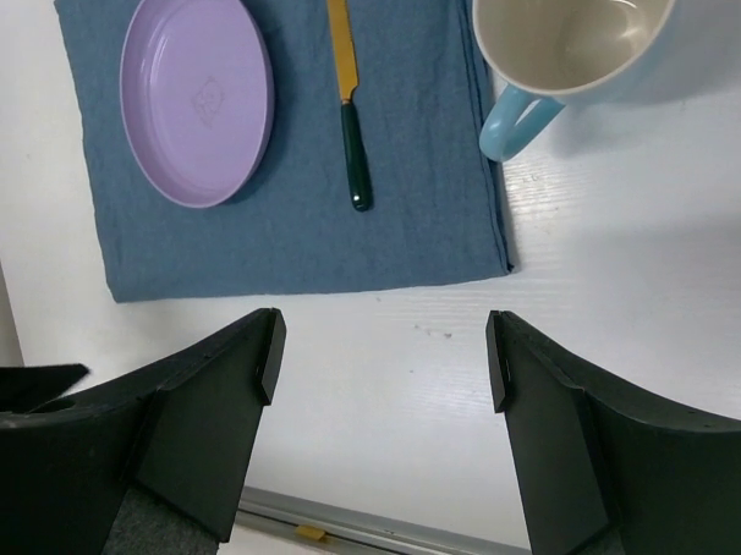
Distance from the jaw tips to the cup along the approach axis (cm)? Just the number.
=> 19.6
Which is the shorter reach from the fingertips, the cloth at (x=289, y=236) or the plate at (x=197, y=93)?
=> cloth
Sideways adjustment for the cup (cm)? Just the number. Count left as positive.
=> -10.1
